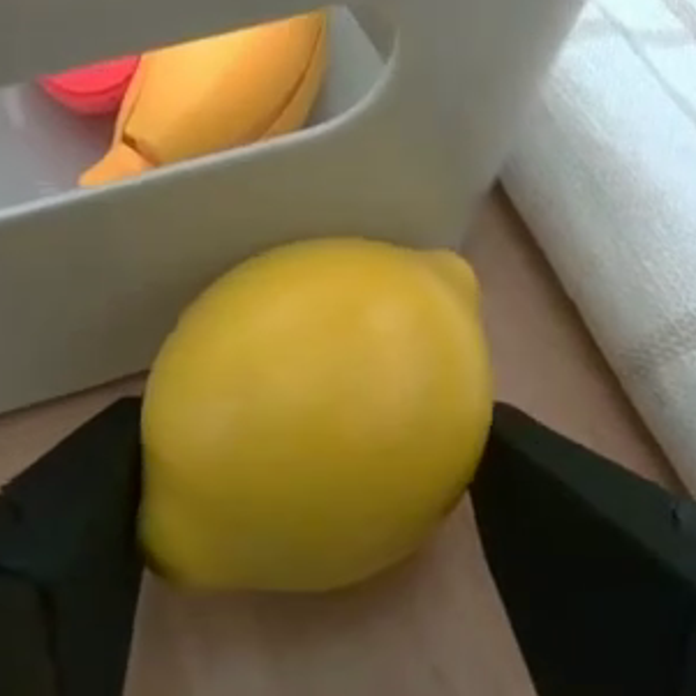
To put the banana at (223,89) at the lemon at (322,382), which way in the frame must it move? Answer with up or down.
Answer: down
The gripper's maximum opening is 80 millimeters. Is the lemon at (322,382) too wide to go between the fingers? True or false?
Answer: False.
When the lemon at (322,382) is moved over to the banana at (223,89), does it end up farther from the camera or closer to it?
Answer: farther
